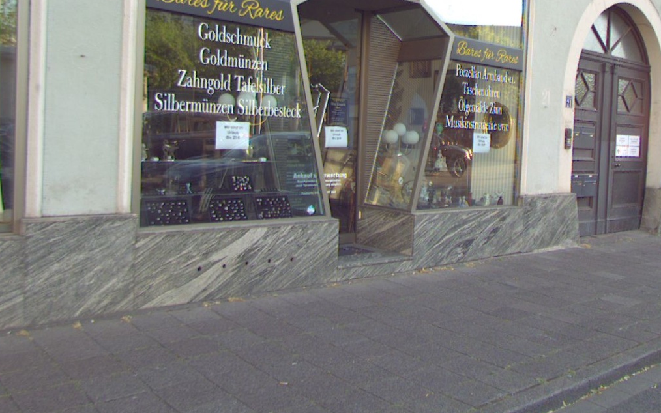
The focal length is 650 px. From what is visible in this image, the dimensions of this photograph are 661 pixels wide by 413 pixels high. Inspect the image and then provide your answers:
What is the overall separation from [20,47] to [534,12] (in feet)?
18.1

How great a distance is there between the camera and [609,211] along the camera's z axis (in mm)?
9277

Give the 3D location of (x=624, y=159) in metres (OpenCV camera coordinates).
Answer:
(4.47, -0.68, 9.53)

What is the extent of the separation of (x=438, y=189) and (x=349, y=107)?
210 centimetres

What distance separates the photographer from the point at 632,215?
969 cm

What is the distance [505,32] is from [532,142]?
1315 millimetres

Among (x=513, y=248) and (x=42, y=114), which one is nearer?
(x=42, y=114)

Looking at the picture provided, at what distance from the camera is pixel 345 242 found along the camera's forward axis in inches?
273

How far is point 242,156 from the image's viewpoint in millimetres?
5834

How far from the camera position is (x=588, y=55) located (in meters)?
8.58

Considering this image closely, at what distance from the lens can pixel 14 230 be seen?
4285 mm

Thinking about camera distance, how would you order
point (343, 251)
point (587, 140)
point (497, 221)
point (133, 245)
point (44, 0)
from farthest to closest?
1. point (587, 140)
2. point (497, 221)
3. point (343, 251)
4. point (133, 245)
5. point (44, 0)

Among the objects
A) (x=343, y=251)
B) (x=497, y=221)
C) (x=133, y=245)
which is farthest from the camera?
(x=497, y=221)

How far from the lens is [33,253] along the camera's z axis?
4.25m

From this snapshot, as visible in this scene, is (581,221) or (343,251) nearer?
(343,251)

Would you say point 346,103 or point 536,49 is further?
point 536,49

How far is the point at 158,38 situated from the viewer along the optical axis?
422 inches

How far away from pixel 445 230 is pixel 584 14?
3.65m

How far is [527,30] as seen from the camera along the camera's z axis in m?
7.31

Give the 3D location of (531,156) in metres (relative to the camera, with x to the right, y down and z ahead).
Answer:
(2.42, -0.58, 7.60)

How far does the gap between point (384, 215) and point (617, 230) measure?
439 cm

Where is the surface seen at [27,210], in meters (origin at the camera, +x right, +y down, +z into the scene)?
(-1.93, 0.02, 4.27)

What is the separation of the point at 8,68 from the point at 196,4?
1.36 m
